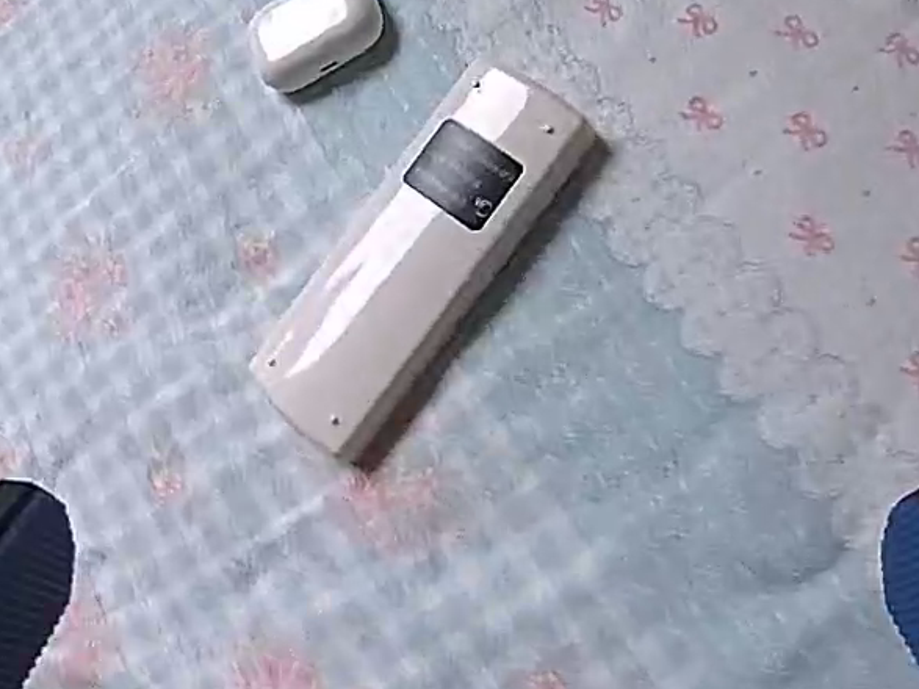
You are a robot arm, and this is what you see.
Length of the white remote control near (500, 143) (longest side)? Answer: About 6.1 inches
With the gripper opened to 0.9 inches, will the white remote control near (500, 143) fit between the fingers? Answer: No
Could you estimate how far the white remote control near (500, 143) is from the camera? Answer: About 13.7 inches
